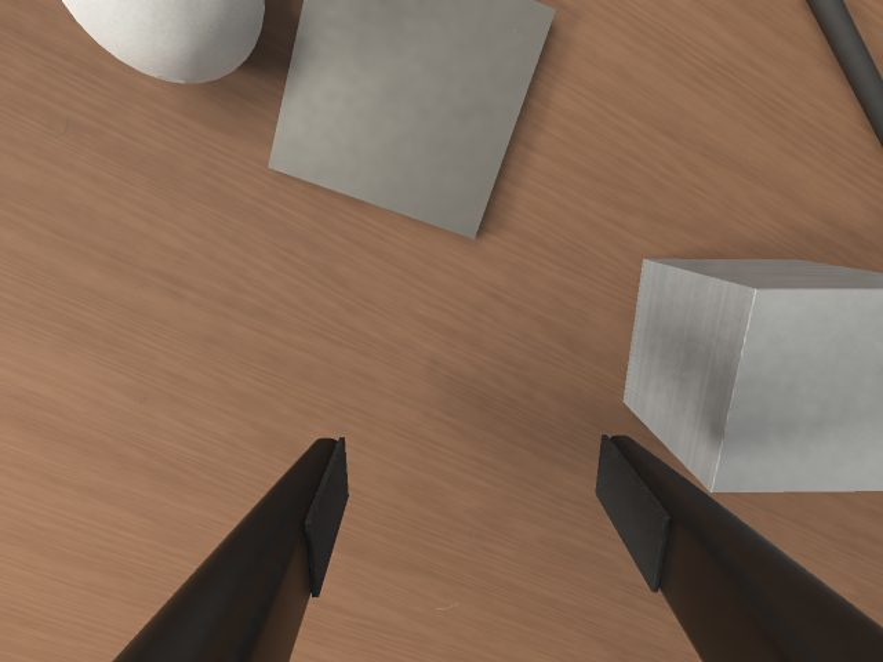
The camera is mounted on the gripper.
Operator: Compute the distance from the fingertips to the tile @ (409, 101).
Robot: 12.1 centimetres
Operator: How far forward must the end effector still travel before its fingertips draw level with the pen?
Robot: 6.7 centimetres
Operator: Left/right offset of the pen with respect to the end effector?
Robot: right by 13.4 centimetres
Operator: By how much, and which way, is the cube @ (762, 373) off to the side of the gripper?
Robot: right by 8.1 centimetres
